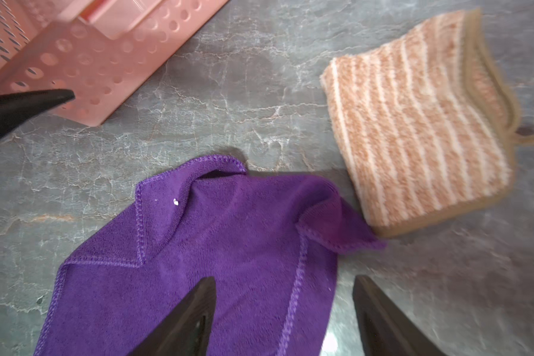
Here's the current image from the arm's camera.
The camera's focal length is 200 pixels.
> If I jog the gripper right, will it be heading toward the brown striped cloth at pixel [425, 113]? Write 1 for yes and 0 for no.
1
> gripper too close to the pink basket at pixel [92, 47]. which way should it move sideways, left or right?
right
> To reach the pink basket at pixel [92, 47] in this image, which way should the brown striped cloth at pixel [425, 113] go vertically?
up
